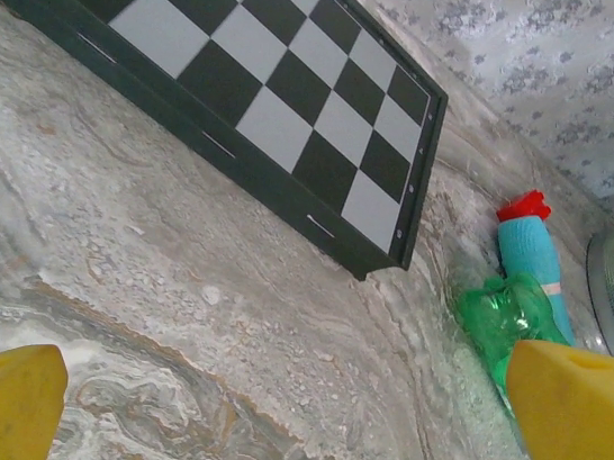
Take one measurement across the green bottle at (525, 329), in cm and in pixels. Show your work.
Real size ≈ 6.0 cm
Endpoints: (480, 355), (552, 315)
Size in the image = √((552 - 480)² + (355 - 315)²) = 82 px
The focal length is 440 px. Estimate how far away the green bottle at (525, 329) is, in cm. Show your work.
Depth = focal length · real size / size in the image = 440 · 6.0 / 82 = 32.2 cm
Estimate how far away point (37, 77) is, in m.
0.226
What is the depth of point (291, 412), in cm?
24.5
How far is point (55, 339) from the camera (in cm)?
19.3
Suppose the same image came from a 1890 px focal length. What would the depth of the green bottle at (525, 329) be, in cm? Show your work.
Depth = focal length · real size / size in the image = 1890 · 6.0 / 82 = 138.3 cm
